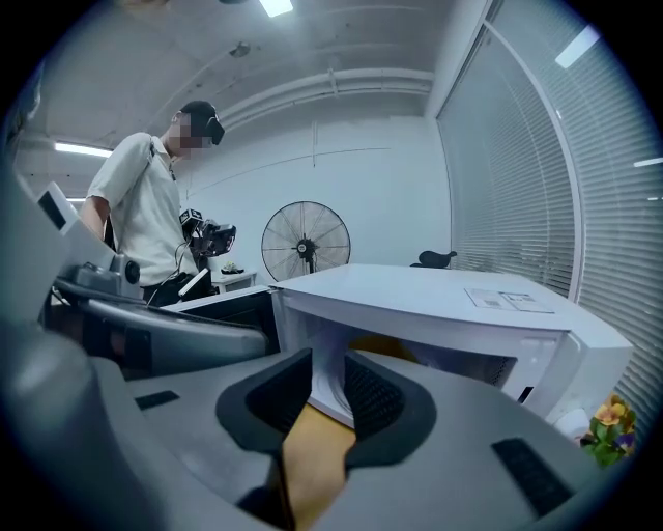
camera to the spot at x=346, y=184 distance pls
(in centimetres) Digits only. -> 155.3
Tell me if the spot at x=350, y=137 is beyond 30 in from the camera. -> yep
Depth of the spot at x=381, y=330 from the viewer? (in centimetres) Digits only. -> 14.5
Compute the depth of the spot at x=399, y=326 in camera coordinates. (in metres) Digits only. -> 0.133
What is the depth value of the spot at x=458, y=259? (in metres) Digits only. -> 1.116
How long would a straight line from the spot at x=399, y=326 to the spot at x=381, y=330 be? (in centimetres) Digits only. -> 1.9
